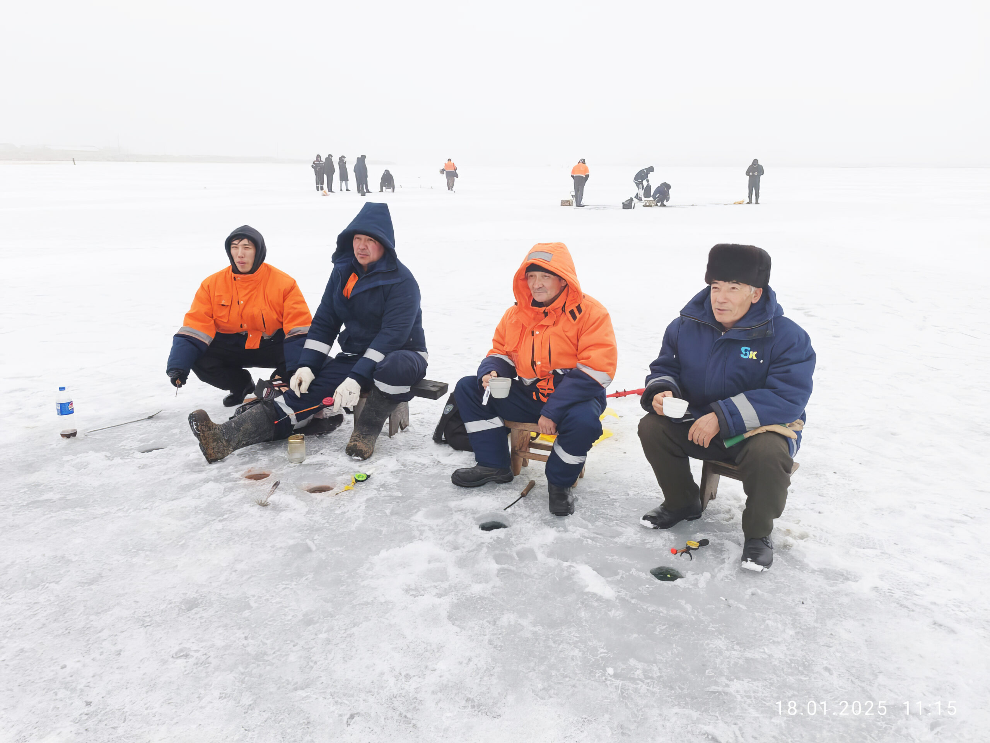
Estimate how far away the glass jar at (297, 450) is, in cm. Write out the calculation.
Opposite edges: (296, 433), (296, 463)
Real span: about 18.9 cm
Span in pixels = 463 - 433 = 30 px
Focal length: about 630 px
Depth = focal length * real span / span in pixels = 630 * 18.9 / 30 = 396.9 cm
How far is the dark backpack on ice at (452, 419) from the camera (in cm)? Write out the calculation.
Opposite edges: (450, 393), (468, 451)
Real span: about 39.9 cm
Span in pixels = sqrt((468 - 450)^2 + (451 - 393)^2) = 61 px
Depth = focal length * real span / span in pixels = 630 * 39.9 / 61 = 412.1 cm
